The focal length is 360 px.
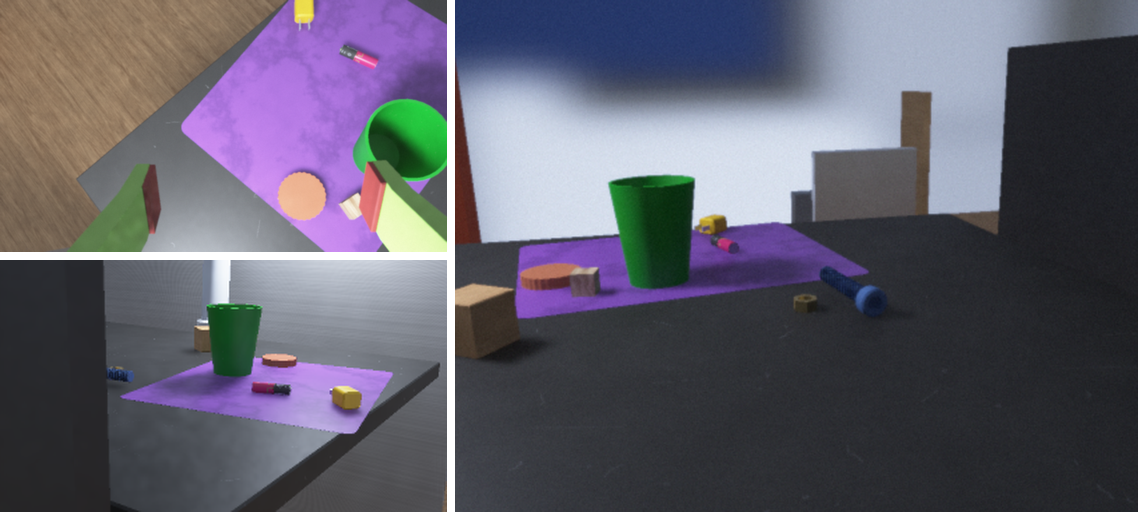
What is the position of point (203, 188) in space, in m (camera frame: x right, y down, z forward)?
(-0.026, 0.082, 0.471)

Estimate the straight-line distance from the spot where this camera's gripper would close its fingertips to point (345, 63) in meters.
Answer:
0.400

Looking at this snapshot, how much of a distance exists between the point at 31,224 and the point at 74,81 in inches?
23.90

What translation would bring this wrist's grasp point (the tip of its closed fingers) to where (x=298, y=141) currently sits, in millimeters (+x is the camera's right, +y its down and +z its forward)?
(85, -3, 334)

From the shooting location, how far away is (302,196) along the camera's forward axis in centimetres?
44.5

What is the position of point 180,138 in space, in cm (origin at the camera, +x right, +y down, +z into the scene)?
(-6.0, 1.7, 49.0)

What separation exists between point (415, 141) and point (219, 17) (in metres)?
1.259

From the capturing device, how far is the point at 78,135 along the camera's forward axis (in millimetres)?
1483

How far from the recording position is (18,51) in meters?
1.605

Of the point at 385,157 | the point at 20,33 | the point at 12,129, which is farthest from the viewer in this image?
the point at 20,33

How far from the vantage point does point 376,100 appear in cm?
47.6

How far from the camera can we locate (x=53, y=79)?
1554mm

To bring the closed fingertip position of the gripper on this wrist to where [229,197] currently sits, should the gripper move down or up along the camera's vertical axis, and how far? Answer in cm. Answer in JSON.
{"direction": "down", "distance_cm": 6.9}

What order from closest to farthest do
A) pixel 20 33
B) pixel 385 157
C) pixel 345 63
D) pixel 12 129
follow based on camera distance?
pixel 385 157 → pixel 345 63 → pixel 12 129 → pixel 20 33

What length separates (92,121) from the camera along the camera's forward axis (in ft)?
4.890

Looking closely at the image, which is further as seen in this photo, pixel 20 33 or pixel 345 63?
pixel 20 33

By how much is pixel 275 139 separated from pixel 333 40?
163 millimetres

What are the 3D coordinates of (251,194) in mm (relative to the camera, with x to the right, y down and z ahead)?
(37, 89, 463)

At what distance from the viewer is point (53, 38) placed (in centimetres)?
160.4

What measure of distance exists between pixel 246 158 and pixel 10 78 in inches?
58.65

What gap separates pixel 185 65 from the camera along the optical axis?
1.510m

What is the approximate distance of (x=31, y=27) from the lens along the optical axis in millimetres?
1629

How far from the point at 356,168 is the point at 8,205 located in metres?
1.452

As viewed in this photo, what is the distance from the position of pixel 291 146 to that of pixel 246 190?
8.2 cm

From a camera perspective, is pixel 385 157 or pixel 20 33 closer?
pixel 385 157

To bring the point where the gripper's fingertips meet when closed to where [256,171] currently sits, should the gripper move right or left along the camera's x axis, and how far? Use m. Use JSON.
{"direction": "right", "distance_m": 0.029}

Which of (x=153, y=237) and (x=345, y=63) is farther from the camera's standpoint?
(x=345, y=63)
